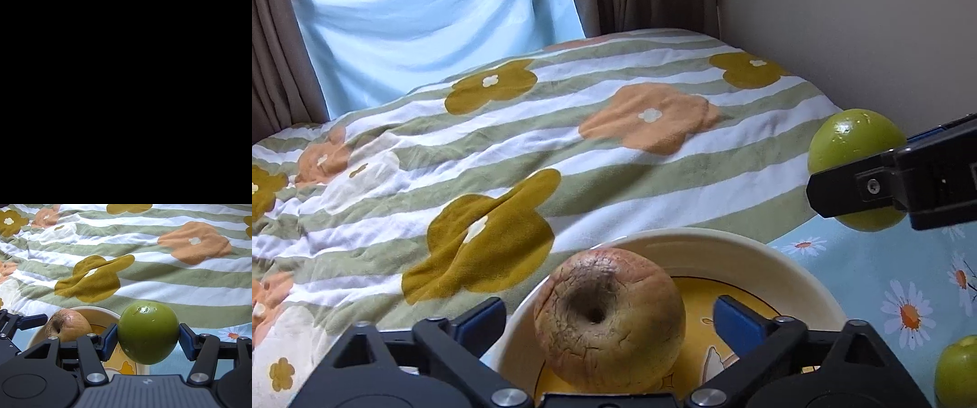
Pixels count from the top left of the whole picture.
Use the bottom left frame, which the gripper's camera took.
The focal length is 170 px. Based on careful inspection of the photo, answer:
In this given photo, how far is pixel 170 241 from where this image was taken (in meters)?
0.629

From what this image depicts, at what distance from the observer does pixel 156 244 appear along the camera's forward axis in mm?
637

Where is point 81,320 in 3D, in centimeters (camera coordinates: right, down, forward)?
(-5.9, 2.1, 23.0)

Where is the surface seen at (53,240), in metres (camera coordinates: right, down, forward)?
(-0.380, -0.326, 0.809)

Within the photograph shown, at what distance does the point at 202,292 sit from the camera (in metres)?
0.484

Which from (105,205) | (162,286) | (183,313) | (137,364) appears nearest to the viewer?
(137,364)

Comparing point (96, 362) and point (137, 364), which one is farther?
point (137, 364)

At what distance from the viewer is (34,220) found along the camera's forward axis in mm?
984

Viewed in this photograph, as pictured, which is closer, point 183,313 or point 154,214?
point 183,313

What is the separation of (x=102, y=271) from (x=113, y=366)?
400 mm

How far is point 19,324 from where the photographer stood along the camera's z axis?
199 millimetres

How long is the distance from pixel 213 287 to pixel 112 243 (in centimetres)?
43.6

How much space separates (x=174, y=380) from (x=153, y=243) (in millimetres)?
653

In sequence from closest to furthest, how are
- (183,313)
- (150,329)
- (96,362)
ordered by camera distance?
1. (96,362)
2. (150,329)
3. (183,313)

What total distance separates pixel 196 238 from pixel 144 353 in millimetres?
622

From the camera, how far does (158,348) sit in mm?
120

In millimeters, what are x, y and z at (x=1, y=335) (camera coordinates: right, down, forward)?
(-142, 38, 161)

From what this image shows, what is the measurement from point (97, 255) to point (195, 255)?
1.227 feet

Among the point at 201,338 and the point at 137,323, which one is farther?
the point at 137,323

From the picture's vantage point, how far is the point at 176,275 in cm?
53.6

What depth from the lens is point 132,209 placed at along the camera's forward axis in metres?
0.797

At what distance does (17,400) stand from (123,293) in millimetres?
497

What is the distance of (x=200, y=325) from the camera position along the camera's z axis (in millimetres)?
434
